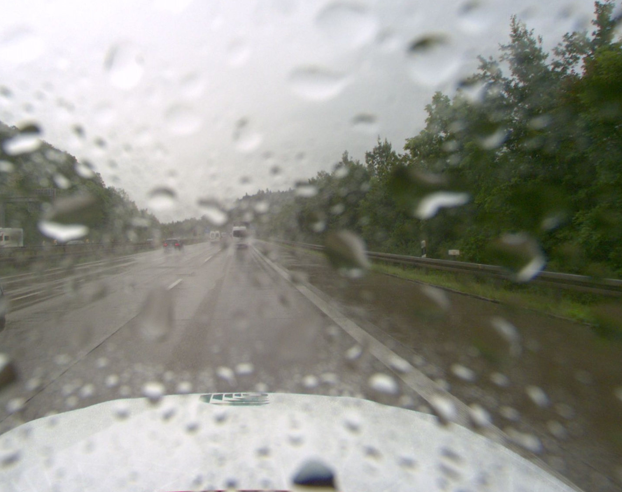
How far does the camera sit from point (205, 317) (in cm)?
773

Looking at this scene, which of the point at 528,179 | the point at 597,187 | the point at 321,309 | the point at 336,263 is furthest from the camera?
the point at 336,263

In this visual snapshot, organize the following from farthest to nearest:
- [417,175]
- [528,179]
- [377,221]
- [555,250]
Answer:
[377,221] → [417,175] → [528,179] → [555,250]

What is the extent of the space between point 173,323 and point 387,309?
423cm

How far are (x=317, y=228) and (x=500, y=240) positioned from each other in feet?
129

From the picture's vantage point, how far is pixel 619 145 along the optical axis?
15633 mm

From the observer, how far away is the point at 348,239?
126 feet

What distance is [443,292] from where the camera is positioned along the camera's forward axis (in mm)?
12216

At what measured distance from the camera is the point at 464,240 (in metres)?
19.8

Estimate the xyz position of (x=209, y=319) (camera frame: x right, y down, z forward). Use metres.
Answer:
(-1.94, 1.33, 7.67)

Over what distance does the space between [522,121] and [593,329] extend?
14.2 m

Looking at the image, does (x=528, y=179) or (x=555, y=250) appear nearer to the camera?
(x=555, y=250)

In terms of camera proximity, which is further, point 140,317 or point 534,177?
point 534,177

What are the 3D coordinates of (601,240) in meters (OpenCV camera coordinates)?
(7.62, -0.19, 13.35)

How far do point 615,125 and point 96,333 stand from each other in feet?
48.2

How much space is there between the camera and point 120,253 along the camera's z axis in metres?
35.8

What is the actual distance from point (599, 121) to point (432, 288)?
20.4 feet

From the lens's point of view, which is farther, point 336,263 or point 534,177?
point 336,263

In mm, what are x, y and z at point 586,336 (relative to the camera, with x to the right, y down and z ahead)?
(4273, 1416, 7918)

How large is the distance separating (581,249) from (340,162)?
4003cm

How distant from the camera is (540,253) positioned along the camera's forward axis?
53.0ft

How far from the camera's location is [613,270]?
13.1 metres

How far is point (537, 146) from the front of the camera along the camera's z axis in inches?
649
